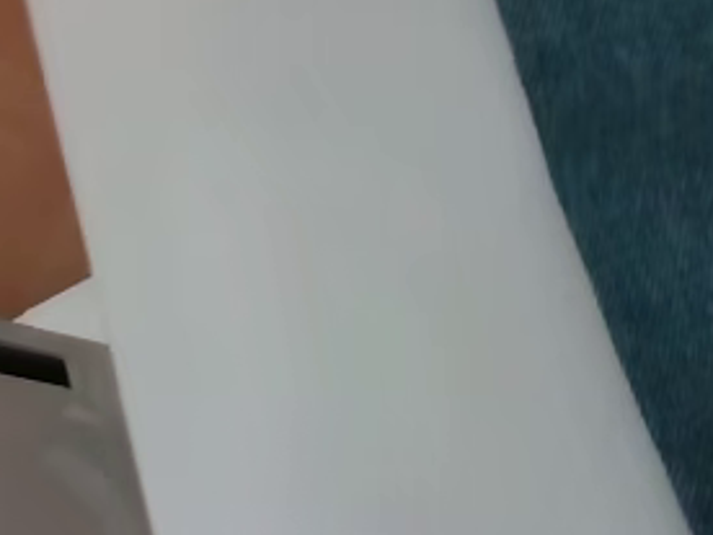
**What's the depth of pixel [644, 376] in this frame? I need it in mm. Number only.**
217

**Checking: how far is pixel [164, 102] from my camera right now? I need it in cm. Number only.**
27

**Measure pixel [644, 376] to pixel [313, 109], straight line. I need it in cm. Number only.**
7

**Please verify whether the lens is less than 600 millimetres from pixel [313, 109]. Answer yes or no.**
Yes.

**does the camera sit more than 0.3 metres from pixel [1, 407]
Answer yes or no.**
Yes.

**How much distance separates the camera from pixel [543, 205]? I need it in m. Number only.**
0.23

